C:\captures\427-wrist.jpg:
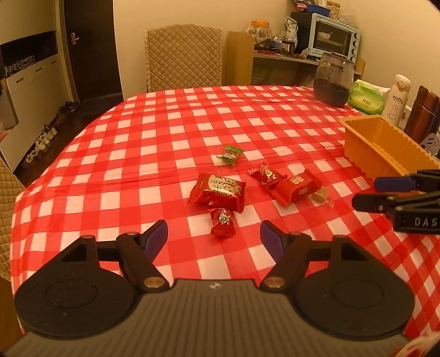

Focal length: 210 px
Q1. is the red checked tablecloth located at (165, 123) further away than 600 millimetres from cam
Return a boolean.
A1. false

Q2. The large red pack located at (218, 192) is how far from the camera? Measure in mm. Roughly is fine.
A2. roughly 231 millimetres

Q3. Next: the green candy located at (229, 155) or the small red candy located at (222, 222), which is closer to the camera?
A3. the small red candy

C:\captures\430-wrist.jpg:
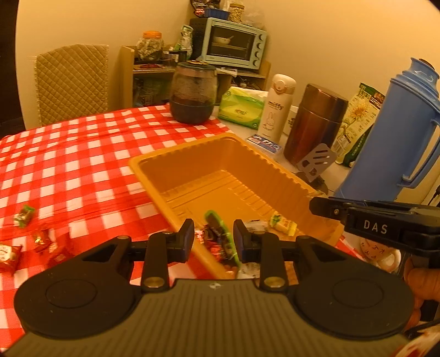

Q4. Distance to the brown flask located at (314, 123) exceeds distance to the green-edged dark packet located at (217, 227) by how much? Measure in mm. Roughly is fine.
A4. roughly 159 millimetres

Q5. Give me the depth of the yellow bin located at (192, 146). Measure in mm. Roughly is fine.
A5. roughly 337 millimetres

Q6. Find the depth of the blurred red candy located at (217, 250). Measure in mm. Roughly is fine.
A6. roughly 231 millimetres

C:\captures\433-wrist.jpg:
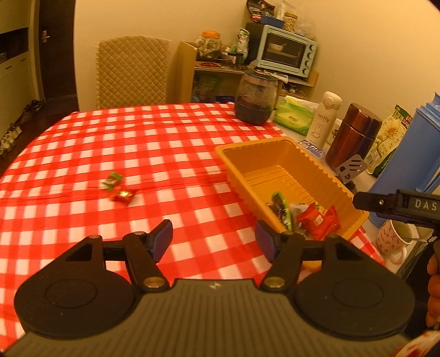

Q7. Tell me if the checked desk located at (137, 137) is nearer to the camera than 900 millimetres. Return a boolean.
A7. true

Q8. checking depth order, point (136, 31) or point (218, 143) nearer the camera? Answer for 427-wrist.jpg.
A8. point (218, 143)

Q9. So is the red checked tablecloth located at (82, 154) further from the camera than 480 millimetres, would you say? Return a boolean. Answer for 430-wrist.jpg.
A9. false

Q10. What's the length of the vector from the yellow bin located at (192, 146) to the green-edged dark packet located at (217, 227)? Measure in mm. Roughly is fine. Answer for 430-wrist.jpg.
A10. roughly 149 millimetres

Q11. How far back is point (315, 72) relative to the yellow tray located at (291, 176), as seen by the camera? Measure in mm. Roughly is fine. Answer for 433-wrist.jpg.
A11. roughly 746 millimetres

